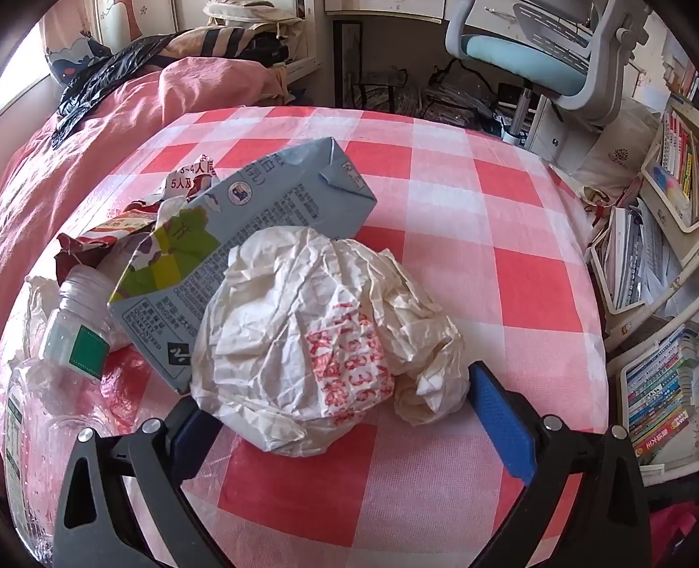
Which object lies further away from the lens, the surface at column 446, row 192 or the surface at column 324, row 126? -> The surface at column 324, row 126 is more distant.
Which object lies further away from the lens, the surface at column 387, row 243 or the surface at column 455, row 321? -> The surface at column 387, row 243 is more distant.
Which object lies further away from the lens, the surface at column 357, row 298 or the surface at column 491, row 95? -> The surface at column 491, row 95 is more distant.
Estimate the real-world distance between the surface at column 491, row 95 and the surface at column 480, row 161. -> I get 128.5 centimetres.
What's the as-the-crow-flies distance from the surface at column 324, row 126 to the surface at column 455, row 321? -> Close to 22.4 centimetres.
